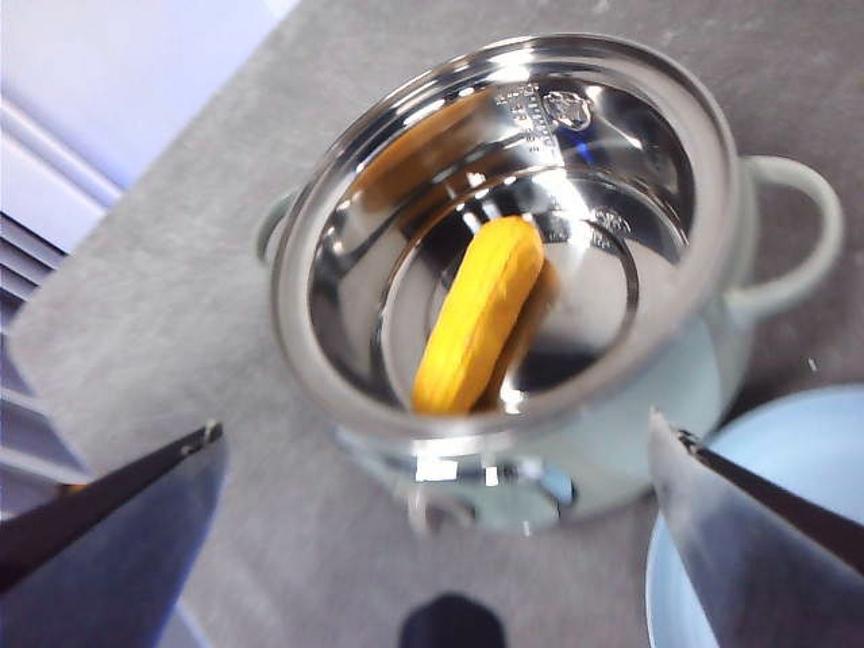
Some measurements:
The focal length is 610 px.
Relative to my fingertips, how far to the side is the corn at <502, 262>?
0.03 metres to the right, approximately.
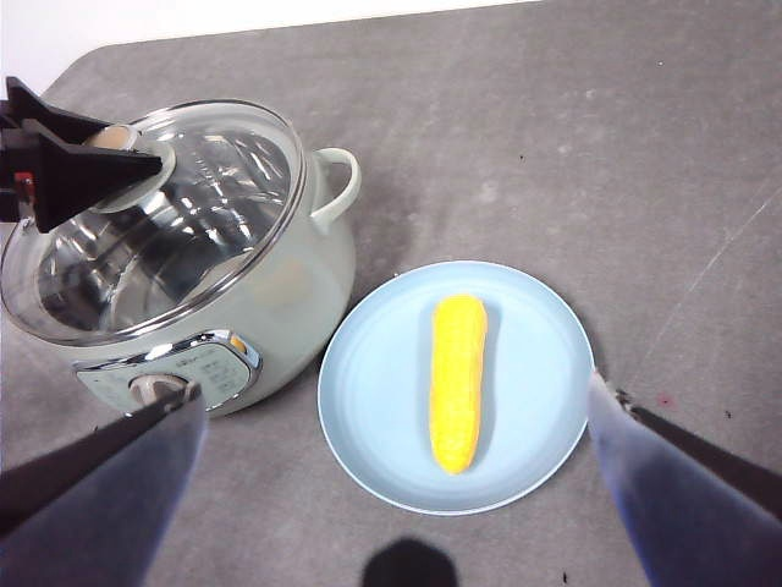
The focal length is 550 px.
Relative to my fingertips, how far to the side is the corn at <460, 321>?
0.04 metres to the right, approximately.
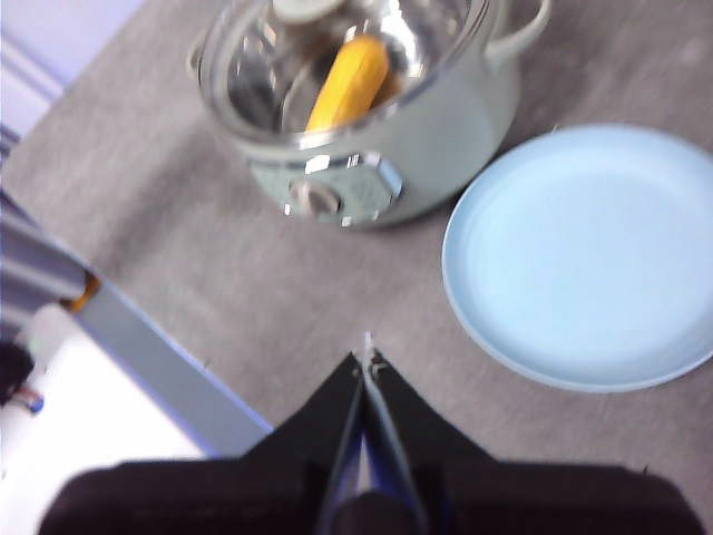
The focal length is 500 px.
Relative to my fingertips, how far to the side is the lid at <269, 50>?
0.09 metres to the left, approximately.
